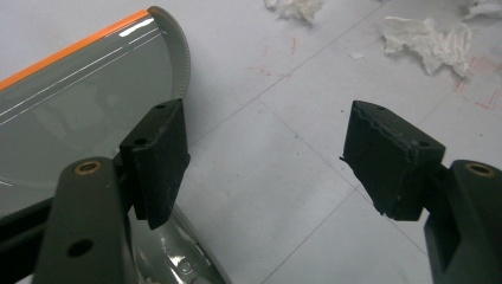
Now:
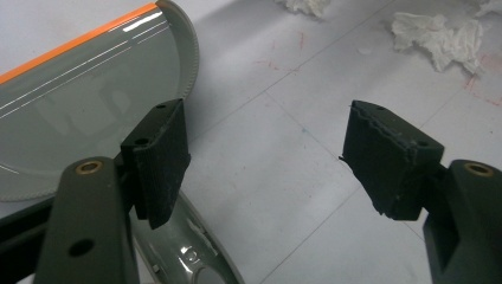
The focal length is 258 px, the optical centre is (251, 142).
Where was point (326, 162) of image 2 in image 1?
[319, 168]
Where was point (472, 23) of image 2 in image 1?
[461, 26]
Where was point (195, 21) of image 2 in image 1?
[186, 28]
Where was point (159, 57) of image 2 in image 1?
[151, 65]
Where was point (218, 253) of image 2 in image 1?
[211, 264]
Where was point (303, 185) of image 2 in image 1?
[296, 191]
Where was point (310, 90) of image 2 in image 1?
[303, 96]
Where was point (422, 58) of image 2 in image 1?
[412, 62]
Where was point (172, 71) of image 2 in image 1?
[164, 79]
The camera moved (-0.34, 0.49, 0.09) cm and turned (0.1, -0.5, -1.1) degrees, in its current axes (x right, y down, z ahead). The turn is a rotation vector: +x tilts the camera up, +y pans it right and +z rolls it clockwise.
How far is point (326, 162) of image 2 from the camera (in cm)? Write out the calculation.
Match in image 1: (319, 168)
Lens distortion: small
Without the rotation = (319, 168) rotated by (-0.1, 0.5, 1.1) degrees = (321, 170)
Parallax in y = 170 - 162 = 8 px, too small to triangulate
Depth ≈ 16.6 cm
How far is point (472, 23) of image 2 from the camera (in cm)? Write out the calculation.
Match in image 1: (461, 26)
Lens distortion: small
Without the rotation = (461, 26) rotated by (-0.1, 0.5, 1.1) degrees = (467, 30)
Parallax in y = 30 - 23 = 7 px, too small to triangulate
Depth ≈ 20.3 cm
